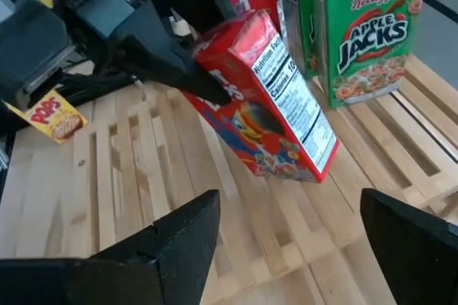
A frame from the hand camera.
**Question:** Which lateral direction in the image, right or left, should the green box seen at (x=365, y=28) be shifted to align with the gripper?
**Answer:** left

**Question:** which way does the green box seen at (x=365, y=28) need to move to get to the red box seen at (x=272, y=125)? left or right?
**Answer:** left

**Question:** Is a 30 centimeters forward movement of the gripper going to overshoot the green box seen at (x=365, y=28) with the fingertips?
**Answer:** yes

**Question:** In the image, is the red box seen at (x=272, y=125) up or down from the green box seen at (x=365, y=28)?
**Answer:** down

